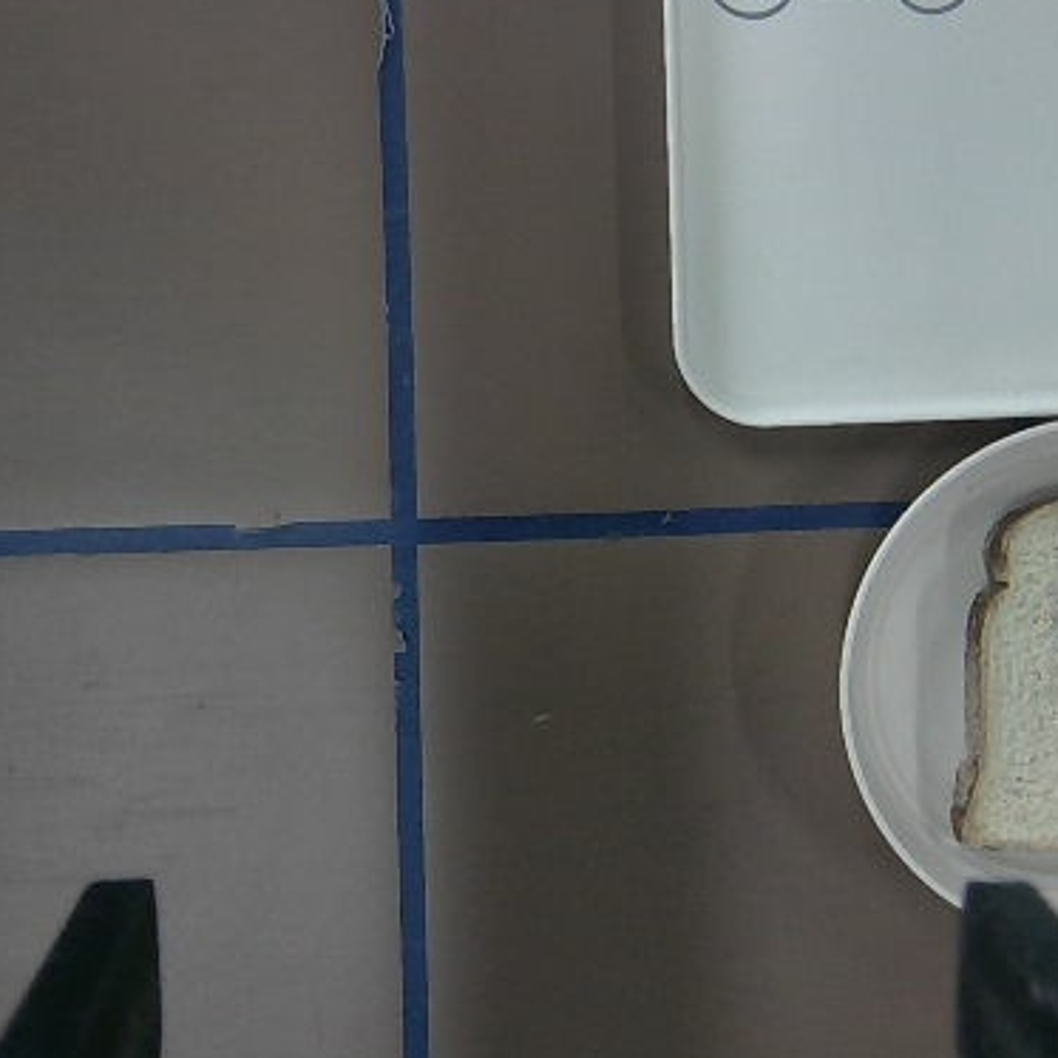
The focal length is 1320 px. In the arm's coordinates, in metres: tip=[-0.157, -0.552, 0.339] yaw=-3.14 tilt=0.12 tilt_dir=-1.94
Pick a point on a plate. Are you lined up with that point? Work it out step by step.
Plate: pixel (906, 693)
Spot straight below the gripper: (449, 594)
Gap right in the picture: about 0.175 m
Gap up in the picture: about -0.042 m
Picture right, in the arm's axes = (cos(yaw), sin(yaw)) = (cos(-3.14), sin(-3.14)) = (-1.000, -0.002)
Picture up, in the arm's axes = (-sin(yaw), cos(yaw)) = (0.002, -1.000)
Move = gap right * picture right + gap up * picture up = 0.175 * (-1.000, -0.002) + (-0.042) * (0.002, -1.000) = (-0.175, 0.042) m
New position = tip + move = (-0.157, -0.552) + (-0.175, 0.042) = (-0.332, -0.510) m
Distance to move = sqrt((-0.175)^2 + 0.042^2) = 0.180 m
Lined up (within 0.02 m)? 0.180 >= 0.02, so no
